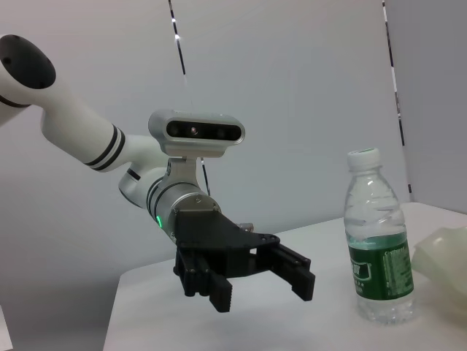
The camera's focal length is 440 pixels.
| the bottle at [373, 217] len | 17.7cm |
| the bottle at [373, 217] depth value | 44.0cm |
